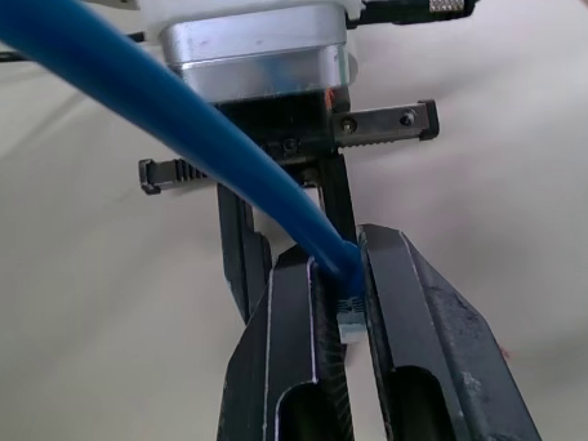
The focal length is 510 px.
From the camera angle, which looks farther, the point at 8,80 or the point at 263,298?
the point at 8,80

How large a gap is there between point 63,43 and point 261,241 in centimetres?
14.1

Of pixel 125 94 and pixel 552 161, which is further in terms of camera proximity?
pixel 552 161

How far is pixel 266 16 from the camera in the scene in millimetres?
110

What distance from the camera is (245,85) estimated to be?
0.116 meters

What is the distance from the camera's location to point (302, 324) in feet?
0.236

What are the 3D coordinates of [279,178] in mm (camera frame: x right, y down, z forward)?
(-2, -5, 67)

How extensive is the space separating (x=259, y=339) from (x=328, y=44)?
0.071m

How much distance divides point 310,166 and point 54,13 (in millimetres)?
128

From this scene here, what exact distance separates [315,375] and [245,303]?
124mm

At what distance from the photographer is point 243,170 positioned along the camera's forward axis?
0.065 metres

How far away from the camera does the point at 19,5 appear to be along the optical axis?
0.145ft

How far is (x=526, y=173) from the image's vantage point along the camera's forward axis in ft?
0.720

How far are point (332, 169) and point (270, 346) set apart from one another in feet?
0.343

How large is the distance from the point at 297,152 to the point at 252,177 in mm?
95

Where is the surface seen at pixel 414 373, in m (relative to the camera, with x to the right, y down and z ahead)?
(0.015, 0.019, 0.063)

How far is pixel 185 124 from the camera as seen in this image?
2.33 inches

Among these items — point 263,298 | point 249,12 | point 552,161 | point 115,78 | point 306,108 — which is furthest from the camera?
point 552,161

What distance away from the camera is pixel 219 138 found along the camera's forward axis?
0.203ft

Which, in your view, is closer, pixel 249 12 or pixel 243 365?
pixel 243 365

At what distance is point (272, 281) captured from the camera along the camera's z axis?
0.082 metres

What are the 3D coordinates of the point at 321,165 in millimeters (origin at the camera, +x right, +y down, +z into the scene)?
(9, -18, 168)

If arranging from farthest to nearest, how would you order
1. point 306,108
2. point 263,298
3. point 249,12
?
point 306,108
point 249,12
point 263,298
